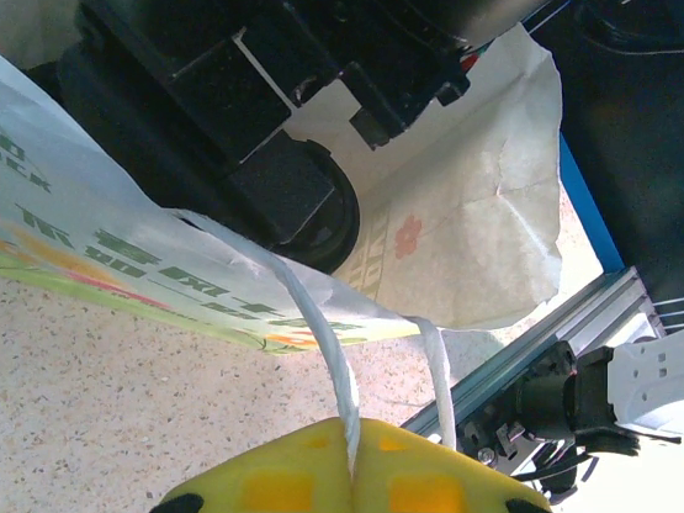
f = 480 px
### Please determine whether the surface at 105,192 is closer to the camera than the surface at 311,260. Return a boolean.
true

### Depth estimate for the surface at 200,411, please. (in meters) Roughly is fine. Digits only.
0.34

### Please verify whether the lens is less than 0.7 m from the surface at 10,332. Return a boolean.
true

